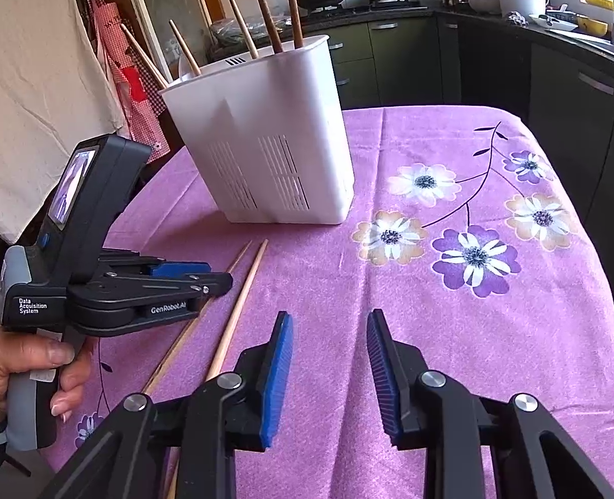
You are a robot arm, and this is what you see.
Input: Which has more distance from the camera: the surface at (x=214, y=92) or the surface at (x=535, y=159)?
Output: Of the surface at (x=535, y=159) and the surface at (x=214, y=92), the one sitting further away is the surface at (x=535, y=159).
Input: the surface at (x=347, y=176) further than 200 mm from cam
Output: Yes
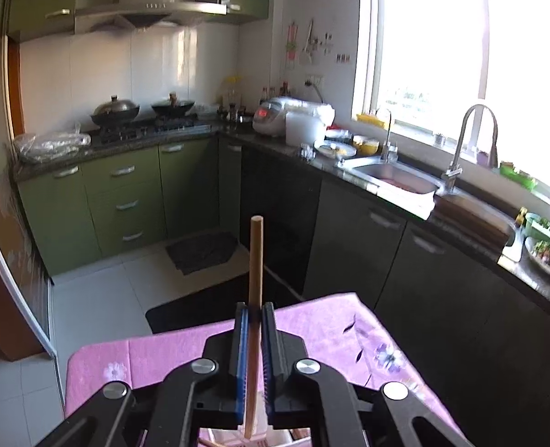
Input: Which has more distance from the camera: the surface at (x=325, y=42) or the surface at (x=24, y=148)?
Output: Of the surface at (x=24, y=148) and the surface at (x=325, y=42), the one sitting further away is the surface at (x=325, y=42).
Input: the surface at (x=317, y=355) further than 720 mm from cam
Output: No
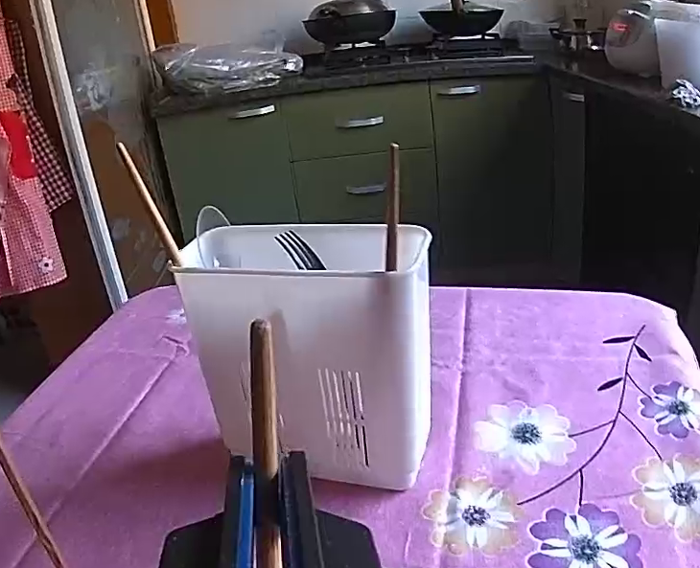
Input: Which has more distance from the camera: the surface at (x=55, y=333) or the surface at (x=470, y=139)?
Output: Of the surface at (x=470, y=139) and the surface at (x=55, y=333), the one sitting further away is the surface at (x=470, y=139).
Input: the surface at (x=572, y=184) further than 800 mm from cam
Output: Yes
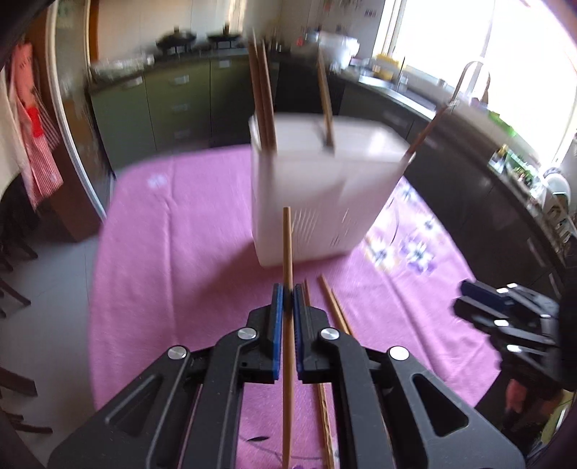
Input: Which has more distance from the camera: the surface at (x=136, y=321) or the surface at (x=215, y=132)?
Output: Of the surface at (x=215, y=132) and the surface at (x=136, y=321), the one sitting further away is the surface at (x=215, y=132).
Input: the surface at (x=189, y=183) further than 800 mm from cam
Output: No
